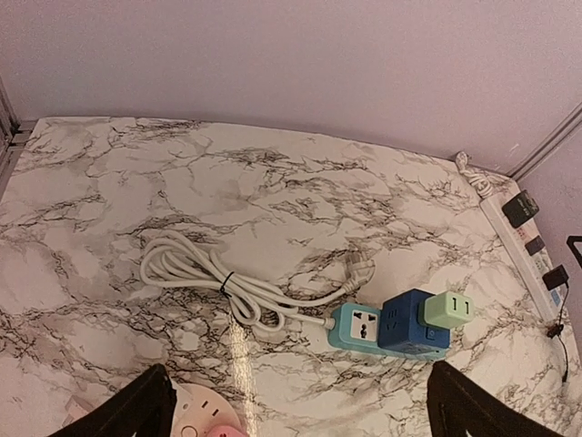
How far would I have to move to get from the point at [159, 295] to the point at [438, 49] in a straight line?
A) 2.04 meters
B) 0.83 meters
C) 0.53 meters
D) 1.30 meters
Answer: C)
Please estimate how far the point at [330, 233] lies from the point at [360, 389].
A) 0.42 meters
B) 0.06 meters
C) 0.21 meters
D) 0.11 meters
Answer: C)
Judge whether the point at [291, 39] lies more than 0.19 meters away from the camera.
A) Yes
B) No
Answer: A)
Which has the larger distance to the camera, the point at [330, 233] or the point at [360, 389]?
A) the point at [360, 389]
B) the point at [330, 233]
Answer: B)
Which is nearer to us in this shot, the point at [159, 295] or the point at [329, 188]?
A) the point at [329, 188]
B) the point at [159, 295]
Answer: B)
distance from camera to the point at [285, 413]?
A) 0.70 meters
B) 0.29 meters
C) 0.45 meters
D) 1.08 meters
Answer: B)
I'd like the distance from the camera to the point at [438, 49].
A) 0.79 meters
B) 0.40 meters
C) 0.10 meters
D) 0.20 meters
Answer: B)
